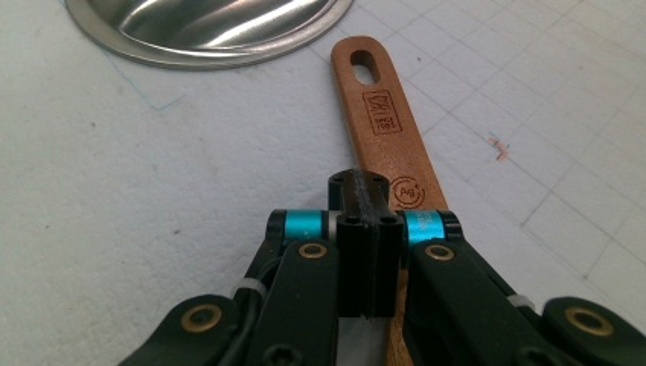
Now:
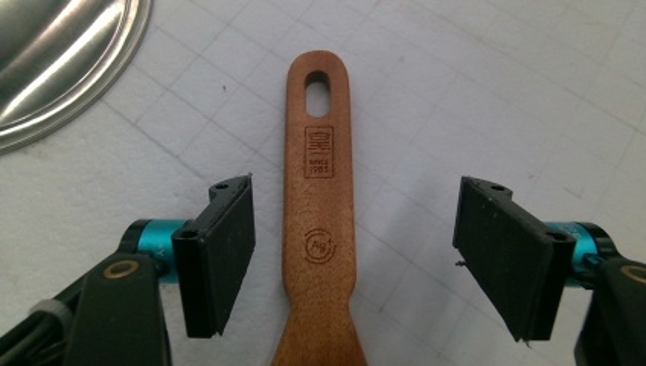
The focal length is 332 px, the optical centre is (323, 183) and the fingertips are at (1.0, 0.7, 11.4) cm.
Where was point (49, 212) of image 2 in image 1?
[253, 122]
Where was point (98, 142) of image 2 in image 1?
[302, 77]
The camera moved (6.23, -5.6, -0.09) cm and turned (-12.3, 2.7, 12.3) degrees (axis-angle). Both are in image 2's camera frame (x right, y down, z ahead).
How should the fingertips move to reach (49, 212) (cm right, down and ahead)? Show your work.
Match in image 1: (253, 122)
Lens distortion: small
With the camera's turn undone = (253, 122) rotated by (12.3, -2.7, -12.3) degrees = (211, 63)
Shift in x = 211 - 49 = 162 px
Pixels from centre = 211 - 323 = -112 px
Depth = (focal length * move right - pixels from centre * move ahead) / shift = (332 * 6.23 - (-112) * (-0.09)) / 162 = (2068.36 - 10.08) / 162 = 2058.28 / 162 = 12.7 cm
Right of the camera = (x - centre x) * depth / focal length = (49 - 323) * 12.7 / 332 = -10.5 cm
Down from the camera = (y - centre y) * depth / focal length = (212 - 183) * 12.7 / 332 = 1.1 cm
Offset = (right, down, depth) - fingertips = (-10.5, 1.1, 12.7) - (1.0, 0.7, 11.4) = (-11.5, 0.4, 1.3) cm
Between the fingers? no
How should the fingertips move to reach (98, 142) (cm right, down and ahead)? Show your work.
Match in image 1: (302, 77)
Lens distortion: small
With the camera's turn undone = (302, 77) rotated by (12.3, -2.7, -12.3) degrees = (251, 1)
Shift in x = 251 - 98 = 153 px
Pixels from centre = 251 - 323 = -72 px
Depth = (focal length * move right - pixels from centre * move ahead) / shift = (332 * 6.23 - (-72) * (-0.09)) / 153 = (2068.36 - 6.48) / 153 = 2061.88 / 153 = 13.5 cm
Right of the camera ≈ -9.3 cm
Down from the camera ≈ -1.7 cm
Offset = (right, down, depth) - fingertips = (-9.3, -1.7, 13.5) - (1.0, 0.7, 11.4) = (-10.3, -2.4, 2.1) cm
Between the fingers? no
